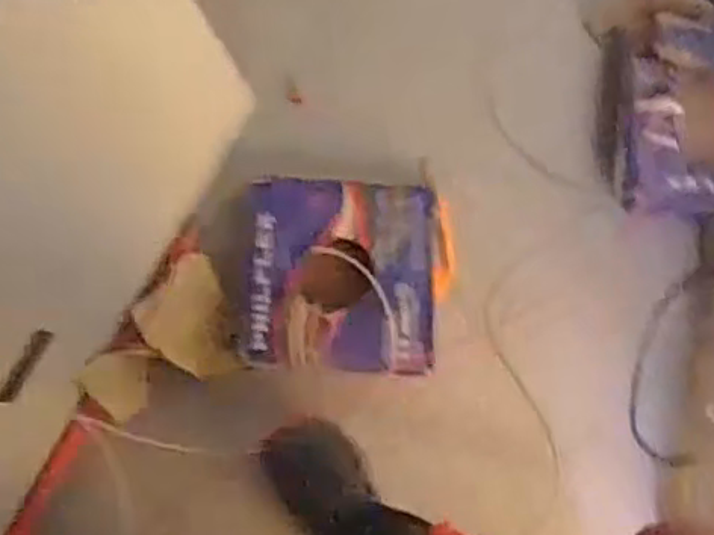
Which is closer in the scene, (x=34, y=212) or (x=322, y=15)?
(x=34, y=212)

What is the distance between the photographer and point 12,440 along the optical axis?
1.213 metres

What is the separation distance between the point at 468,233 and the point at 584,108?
0.270 metres

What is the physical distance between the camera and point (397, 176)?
1420mm

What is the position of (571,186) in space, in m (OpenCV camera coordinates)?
(0.339, -0.128, 1.423)

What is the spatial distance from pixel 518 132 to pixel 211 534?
0.769 meters

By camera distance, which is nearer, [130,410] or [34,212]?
[34,212]

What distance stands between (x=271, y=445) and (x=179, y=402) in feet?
0.539

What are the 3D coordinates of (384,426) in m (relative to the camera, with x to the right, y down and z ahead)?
(0.042, 0.237, 1.336)

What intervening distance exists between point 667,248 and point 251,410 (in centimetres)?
68.4

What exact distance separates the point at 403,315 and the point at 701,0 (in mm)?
738

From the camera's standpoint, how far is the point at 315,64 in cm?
140.1

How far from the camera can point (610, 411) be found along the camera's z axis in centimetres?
141.2

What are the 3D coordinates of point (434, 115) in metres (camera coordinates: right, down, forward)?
(0.123, -0.240, 1.415)

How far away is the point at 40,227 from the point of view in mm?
1144

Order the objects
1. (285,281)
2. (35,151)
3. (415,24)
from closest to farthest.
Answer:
(35,151) < (285,281) < (415,24)

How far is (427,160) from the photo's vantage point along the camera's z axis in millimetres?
1417

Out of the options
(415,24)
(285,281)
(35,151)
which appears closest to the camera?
(35,151)

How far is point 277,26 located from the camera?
140.2 cm

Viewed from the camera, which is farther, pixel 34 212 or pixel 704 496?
pixel 704 496

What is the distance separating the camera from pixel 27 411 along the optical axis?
1223 millimetres

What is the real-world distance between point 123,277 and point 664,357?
828 mm

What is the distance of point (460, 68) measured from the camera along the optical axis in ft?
4.638
